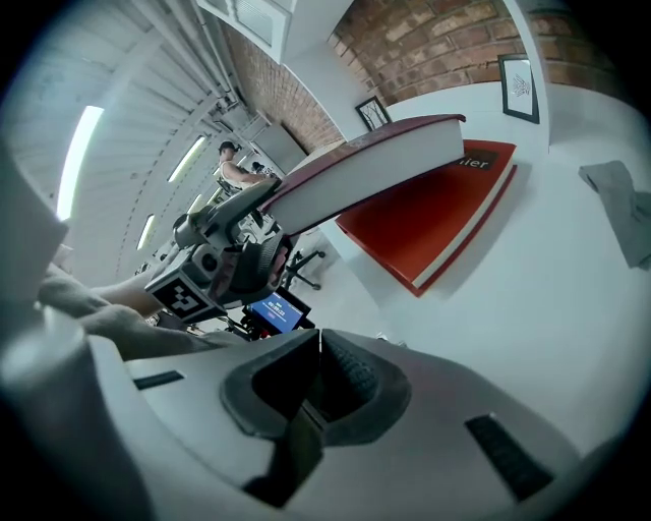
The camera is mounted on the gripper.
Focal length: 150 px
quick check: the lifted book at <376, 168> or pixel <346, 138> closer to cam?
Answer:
the lifted book at <376, 168>
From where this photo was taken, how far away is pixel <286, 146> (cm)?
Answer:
Estimated at 220.4 centimeters.
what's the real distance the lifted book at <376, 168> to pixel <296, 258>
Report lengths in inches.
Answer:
Roughly 66.2 inches.
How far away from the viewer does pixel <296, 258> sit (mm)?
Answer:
It's 1769 millimeters away.
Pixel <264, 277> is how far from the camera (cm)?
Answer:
I'd estimate 16.5 centimeters.
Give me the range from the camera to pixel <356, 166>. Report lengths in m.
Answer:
I'd say 0.130 meters.
